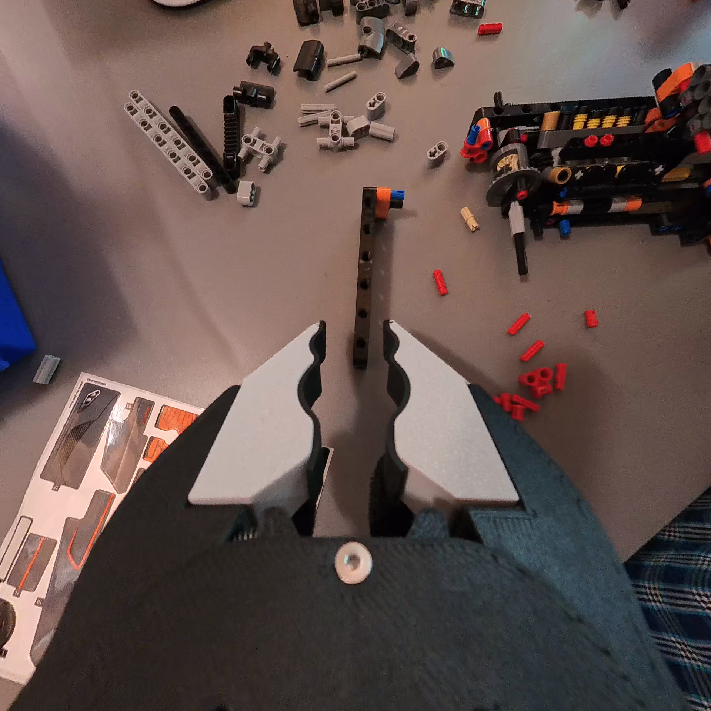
Operator: From the camera's point of view, is pixel (92,100) or pixel (486,437) farther away? Tell me briefly.
Robot: Looks like pixel (92,100).
Operator: I need to know which is nearer the camera, pixel (204,237) or pixel (155,625). Tell me briefly.
Robot: That would be pixel (155,625).
Operator: Give me the depth of pixel (206,381). Tell me briefly.
Robot: Approximately 17.9 centimetres.
Operator: How far away does pixel (451,319) sit from the point where this was shot? Tell me briefly.
Robot: That's 18.2 centimetres.
Operator: Between pixel (155,625) and pixel (486,437), what's the distance? Tell me briefly.
Robot: About 7.3 centimetres.
Operator: Report the point-to-point distance between pixel (81,265) and pixel (204,237). Tell me briefly.
Robot: Looks like 8.1 centimetres.
Operator: From the camera, how far is pixel (81,265)? Tell me briefly.
Robot: The depth is 19.2 centimetres.
